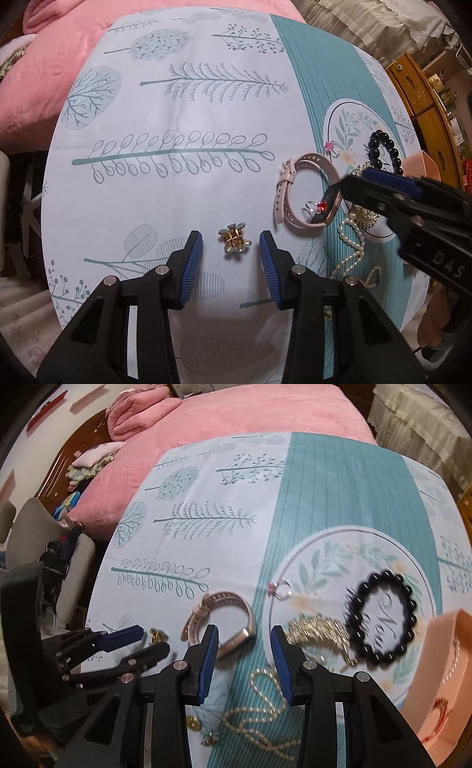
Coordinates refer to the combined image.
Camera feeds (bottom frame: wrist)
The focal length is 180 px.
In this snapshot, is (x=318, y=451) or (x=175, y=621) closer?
(x=175, y=621)

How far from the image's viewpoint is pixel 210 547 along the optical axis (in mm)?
205

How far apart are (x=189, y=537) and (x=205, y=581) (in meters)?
0.070

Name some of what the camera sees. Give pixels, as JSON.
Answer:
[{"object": "pearl necklace", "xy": [264, 710]}]

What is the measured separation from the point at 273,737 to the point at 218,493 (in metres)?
0.303

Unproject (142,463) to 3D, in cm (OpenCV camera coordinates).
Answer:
(-48.3, -59.0, 60.9)

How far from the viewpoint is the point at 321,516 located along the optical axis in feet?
0.601

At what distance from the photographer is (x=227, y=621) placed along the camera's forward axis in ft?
0.578

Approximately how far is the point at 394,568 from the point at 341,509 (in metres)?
0.093

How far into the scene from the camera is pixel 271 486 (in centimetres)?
21.2

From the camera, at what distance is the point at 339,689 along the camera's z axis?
0.062 meters

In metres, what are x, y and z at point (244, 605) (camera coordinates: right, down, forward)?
(0.001, 0.018, 0.176)

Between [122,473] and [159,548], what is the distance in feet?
2.816

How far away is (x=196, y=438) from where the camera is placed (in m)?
0.546

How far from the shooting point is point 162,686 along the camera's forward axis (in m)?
0.061

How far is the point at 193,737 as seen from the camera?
14.6 cm

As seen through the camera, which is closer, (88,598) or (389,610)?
(389,610)

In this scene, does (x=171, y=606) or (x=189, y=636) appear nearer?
(x=189, y=636)
